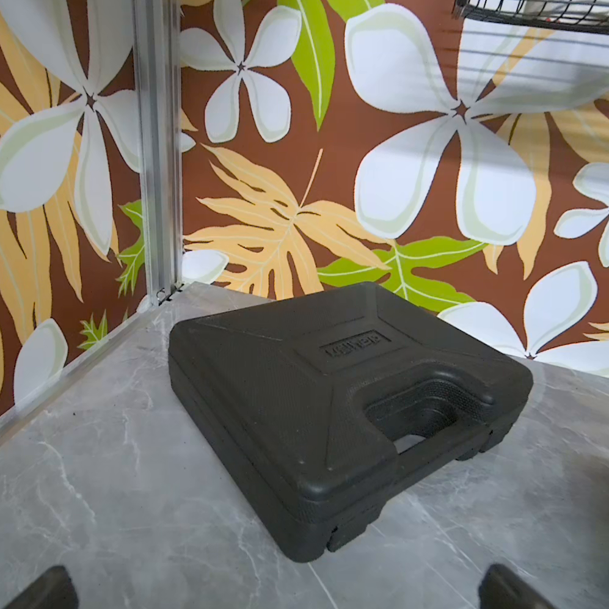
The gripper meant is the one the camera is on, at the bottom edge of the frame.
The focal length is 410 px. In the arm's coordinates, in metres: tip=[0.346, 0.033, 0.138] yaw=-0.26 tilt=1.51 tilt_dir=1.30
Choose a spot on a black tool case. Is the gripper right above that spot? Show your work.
Black tool case: at (308, 381)
Spot straight below the gripper: below the image
Error right in the image ≈ 0.029 m
Error up in the image ≈ 0.170 m
Image right, in the arm's axes = (cos(yaw), sin(yaw)) = (cos(-0.26), sin(-0.26)) = (0.966, -0.257)
Image up, in the arm's axes = (-sin(yaw), cos(yaw)) = (0.257, 0.966)
Move = error right × image right + error up × image up = 0.029 × (0.966, -0.257) + 0.170 × (0.257, 0.966) = (0.072, 0.157) m
Goal = tip + move = (0.346, 0.033) + (0.072, 0.157) = (0.418, 0.190) m
Distance to move = √(0.072² + 0.157²) = 0.173 m
Lined up (within 0.02 m)? 0.173 ≥ 0.02, so no
